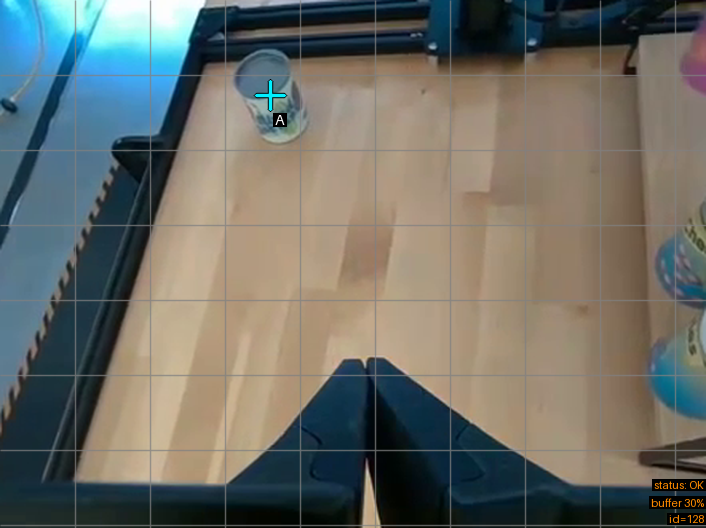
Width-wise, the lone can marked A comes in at 6 cm.
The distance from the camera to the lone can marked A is 55 cm.
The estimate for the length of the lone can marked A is 11 cm.
